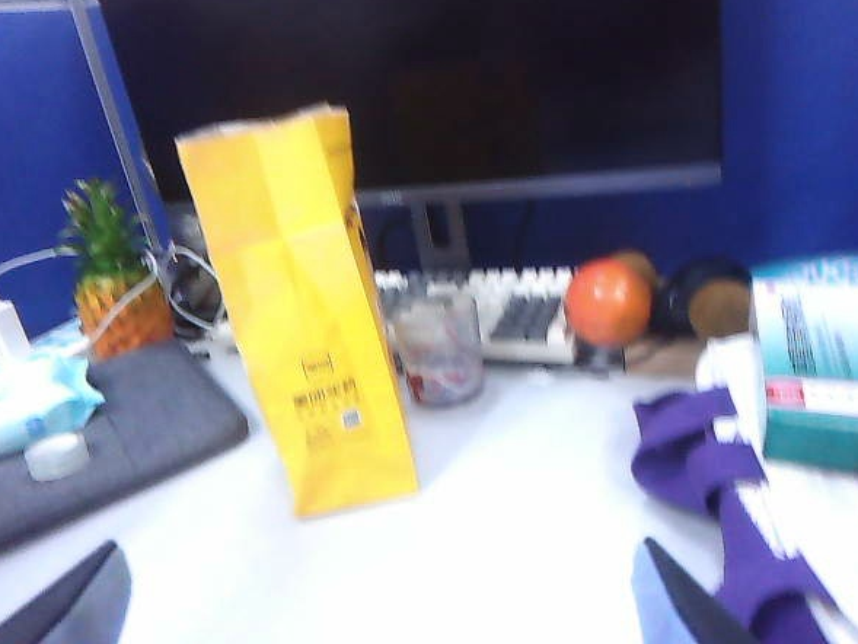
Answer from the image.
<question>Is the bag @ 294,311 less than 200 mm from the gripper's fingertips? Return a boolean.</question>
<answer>False</answer>
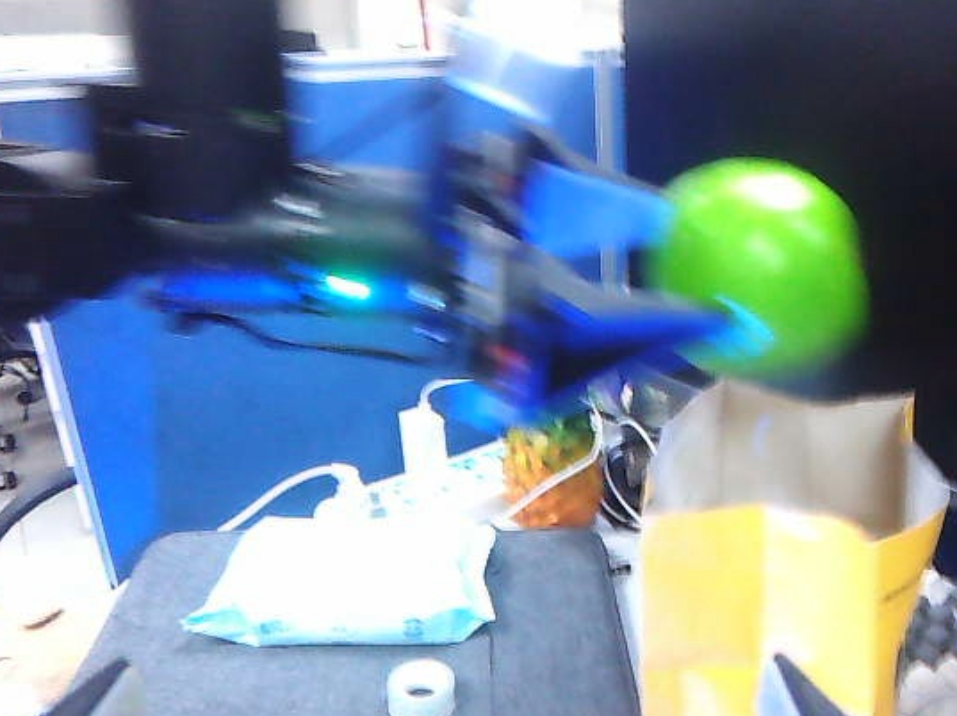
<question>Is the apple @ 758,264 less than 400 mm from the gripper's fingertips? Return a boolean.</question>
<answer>True</answer>
